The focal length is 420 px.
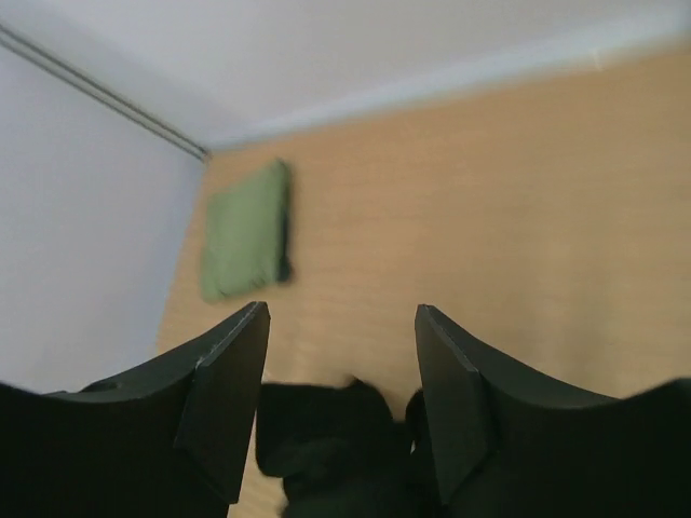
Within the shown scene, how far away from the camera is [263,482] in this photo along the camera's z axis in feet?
1.913

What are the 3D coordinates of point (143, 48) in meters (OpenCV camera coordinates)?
(-0.329, -0.340, 0.676)

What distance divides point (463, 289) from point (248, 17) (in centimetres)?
46.1

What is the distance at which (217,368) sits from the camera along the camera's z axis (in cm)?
9.1

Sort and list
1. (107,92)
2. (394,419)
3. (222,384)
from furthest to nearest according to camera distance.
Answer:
(107,92), (394,419), (222,384)

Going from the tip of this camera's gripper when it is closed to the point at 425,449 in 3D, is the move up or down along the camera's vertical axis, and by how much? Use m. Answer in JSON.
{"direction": "down", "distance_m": 0.187}

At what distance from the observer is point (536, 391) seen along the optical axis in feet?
0.226

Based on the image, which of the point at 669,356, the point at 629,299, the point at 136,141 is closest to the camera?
the point at 669,356

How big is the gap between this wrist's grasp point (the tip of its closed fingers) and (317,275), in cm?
49.4

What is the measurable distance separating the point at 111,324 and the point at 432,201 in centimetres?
68.5

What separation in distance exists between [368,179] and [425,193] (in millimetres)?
104

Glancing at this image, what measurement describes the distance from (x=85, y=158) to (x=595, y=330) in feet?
2.888

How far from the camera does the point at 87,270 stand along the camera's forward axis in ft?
2.654

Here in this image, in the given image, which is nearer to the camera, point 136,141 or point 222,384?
point 222,384

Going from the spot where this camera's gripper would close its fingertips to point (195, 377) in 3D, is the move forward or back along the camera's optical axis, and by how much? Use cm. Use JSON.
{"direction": "back", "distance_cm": 7.1}

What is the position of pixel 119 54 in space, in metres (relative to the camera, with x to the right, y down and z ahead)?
(-0.383, -0.343, 0.703)

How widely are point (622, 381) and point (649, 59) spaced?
1.131 ft

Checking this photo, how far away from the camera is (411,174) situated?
1.954 feet

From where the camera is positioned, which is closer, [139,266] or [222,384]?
[222,384]

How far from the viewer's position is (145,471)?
0.063 m

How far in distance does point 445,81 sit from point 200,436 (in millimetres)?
625

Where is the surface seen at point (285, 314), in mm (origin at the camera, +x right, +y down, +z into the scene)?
(-95, 87, 656)

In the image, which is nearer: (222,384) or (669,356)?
(222,384)

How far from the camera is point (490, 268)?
0.491m

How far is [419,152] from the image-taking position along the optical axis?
599 millimetres

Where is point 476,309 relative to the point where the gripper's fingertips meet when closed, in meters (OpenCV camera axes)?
(0.152, 0.040, 0.336)

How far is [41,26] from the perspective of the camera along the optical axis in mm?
669
